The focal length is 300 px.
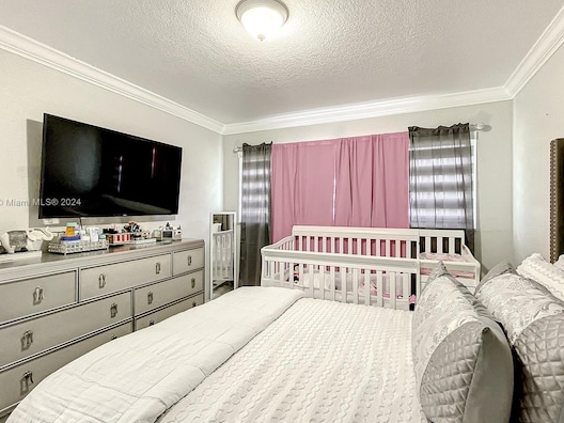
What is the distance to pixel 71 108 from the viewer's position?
2.38 meters

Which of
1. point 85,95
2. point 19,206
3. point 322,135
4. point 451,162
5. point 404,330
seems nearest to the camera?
point 404,330

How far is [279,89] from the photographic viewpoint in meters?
2.84

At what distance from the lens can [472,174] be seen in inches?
115

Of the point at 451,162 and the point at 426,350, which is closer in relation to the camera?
the point at 426,350

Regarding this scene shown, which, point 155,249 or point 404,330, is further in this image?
point 155,249

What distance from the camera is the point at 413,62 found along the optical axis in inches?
89.8

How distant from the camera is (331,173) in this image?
351 cm

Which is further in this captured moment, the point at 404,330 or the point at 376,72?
the point at 376,72

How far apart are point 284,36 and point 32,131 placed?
1.89 m

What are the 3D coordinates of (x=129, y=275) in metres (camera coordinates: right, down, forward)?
(-1.16, 0.48, 2.32)

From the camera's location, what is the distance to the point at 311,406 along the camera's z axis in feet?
3.24

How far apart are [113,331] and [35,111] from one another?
167 cm

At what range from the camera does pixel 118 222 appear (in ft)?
9.20

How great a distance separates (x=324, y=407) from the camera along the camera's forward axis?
0.99 metres

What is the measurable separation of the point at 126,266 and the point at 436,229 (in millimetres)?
2833

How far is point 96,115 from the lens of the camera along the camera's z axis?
8.46 ft

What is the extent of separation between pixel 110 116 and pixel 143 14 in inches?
49.0

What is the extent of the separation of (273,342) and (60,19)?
2.23 metres

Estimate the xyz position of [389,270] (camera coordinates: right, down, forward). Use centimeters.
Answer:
(87, 48, 244)

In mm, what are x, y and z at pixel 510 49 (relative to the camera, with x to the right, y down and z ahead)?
(1621, -1151, 2074)

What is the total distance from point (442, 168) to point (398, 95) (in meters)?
0.85

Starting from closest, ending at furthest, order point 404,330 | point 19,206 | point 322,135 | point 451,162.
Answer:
point 404,330, point 19,206, point 451,162, point 322,135
